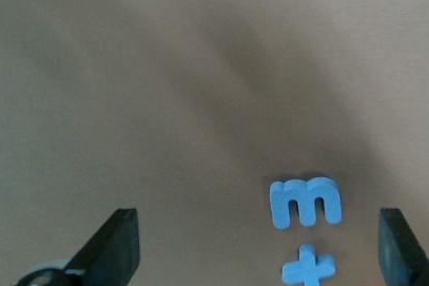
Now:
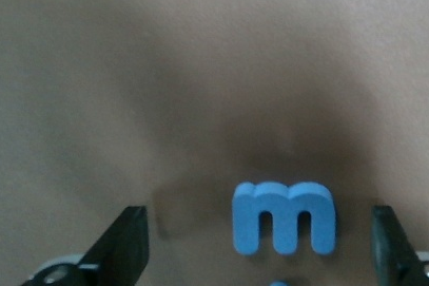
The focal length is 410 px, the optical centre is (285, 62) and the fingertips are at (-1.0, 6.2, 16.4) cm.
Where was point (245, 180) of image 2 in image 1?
[276, 179]
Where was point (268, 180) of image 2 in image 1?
[292, 178]
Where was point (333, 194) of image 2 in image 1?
[338, 183]
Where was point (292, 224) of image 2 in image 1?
[311, 207]
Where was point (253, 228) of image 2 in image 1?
[285, 212]
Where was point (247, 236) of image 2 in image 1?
[281, 217]
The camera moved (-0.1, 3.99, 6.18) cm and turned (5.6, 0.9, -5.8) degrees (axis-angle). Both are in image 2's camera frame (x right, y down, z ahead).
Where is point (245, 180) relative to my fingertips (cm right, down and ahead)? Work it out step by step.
Match in image 1: (276, 179)
Lens distortion: small
Without the rotation = (276, 179) rotated by (-5.6, -0.9, 5.8) degrees = (255, 222)
Shift in y = 222 - 180 = 42 px
Pixels from centre = 222 - 62 = 160 px
Depth = (focal length * move down - pixels from centre * move ahead) / shift = (410 * 3.99 - 160 * 6.18) / 42 = (1635.9 - 988.8) / 42 = 647.1 / 42 = 15.4 cm
Right of the camera = (x - centre x) * depth / focal length = (245 - 285) * 15.4 / 410 = -1.5 cm
Down from the camera = (y - centre y) * depth / focal length = (180 - 62) * 15.4 / 410 = 4.4 cm
From the fingertips = (right, down, depth) - fingertips = (-1.5, 4.4, 15.4) - (-1.0, 6.2, 16.4) = (-0.5, -1.8, -1.0) cm
Is that point where the fingertips would close? no
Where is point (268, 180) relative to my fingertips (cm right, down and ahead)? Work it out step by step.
Match in image 1: (292, 178)
Lens distortion: small
Without the rotation = (292, 178) rotated by (-5.6, -0.9, 5.8) degrees = (271, 222)
Shift in y = 222 - 180 = 42 px
Pixels from centre = 222 - 62 = 160 px
Depth = (focal length * move down - pixels from centre * move ahead) / shift = (410 * 3.99 - 160 * 6.18) / 42 = (1635.9 - 988.8) / 42 = 647.1 / 42 = 15.4 cm
Right of the camera = (x - centre x) * depth / focal length = (268 - 285) * 15.4 / 410 = -0.6 cm
Down from the camera = (y - centre y) * depth / focal length = (180 - 62) * 15.4 / 410 = 4.4 cm
From the fingertips = (right, down, depth) - fingertips = (-0.6, 4.4, 15.4) - (-1.0, 6.2, 16.4) = (0.4, -1.8, -1.0) cm
Is that point where the fingertips would close? no
